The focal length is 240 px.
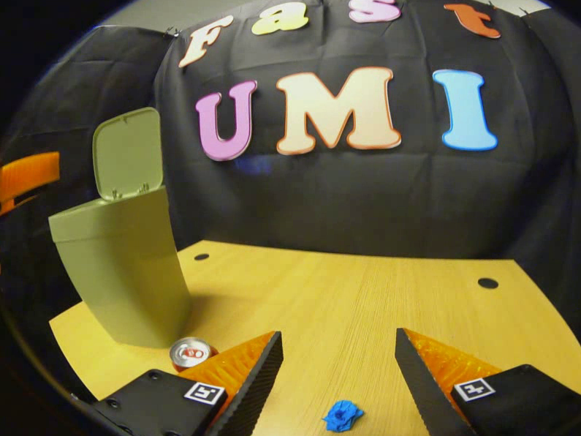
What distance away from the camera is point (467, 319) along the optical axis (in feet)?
0.941

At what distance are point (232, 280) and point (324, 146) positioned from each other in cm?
44.4

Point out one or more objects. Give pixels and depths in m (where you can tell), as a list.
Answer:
- table [345,304]: 0.404 m
- bin [118,282]
- lid [127,153]
- can [191,352]
- crumpled paper [343,415]: 0.166 m

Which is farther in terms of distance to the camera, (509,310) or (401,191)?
(401,191)

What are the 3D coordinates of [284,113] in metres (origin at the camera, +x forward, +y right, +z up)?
(0.639, -0.029, 0.342)

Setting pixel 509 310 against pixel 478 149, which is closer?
pixel 509 310

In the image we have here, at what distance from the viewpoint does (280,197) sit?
701mm

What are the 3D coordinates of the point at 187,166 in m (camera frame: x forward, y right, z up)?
(0.838, -0.395, 0.228)

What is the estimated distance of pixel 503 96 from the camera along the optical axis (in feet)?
1.206

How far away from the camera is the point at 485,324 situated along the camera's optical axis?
25.9cm

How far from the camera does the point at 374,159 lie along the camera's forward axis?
56.1 centimetres

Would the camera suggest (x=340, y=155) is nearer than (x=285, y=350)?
No

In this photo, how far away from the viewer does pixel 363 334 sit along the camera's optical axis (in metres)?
0.312

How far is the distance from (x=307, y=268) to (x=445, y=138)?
0.504 meters

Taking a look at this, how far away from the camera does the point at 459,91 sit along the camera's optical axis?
16.69 inches

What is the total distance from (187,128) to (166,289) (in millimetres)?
719

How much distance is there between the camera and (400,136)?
51.9 centimetres

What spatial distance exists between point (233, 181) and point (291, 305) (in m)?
0.503
